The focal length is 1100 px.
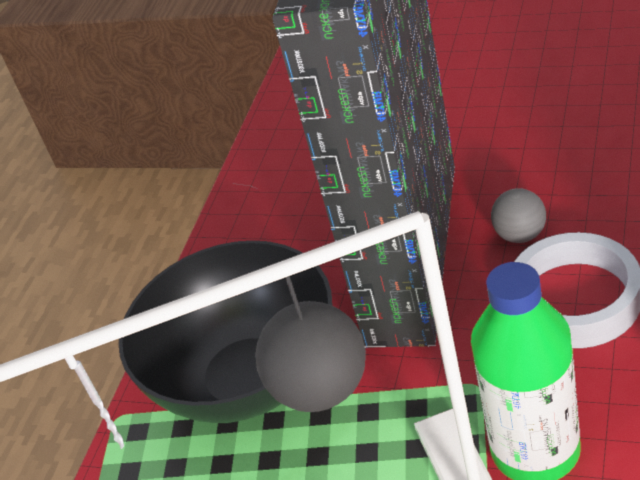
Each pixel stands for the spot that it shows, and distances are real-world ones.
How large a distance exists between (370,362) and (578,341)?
0.497 feet

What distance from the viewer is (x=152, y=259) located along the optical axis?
201.9 centimetres

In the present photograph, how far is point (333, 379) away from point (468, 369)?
26.9 centimetres

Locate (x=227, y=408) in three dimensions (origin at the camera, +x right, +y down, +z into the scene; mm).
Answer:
(-62, 113, 737)

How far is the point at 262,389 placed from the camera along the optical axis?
732 millimetres

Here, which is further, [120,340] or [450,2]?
[450,2]

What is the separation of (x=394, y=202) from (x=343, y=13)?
0.477ft

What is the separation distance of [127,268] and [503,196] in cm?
126.5

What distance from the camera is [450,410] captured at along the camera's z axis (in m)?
0.75

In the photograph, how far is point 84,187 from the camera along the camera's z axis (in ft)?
7.30

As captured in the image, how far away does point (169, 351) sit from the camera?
83.7 centimetres

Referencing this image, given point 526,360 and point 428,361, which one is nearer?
point 526,360

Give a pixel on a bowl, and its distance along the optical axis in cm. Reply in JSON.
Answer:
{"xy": [213, 333], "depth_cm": 85.7}

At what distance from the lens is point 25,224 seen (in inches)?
85.76

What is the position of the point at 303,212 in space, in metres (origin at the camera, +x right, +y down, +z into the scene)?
(-0.014, -0.024, 0.955)

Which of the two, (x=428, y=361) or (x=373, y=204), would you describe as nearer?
(x=373, y=204)

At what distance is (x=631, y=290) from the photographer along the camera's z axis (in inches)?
30.68

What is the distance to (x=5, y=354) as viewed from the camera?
1.92m
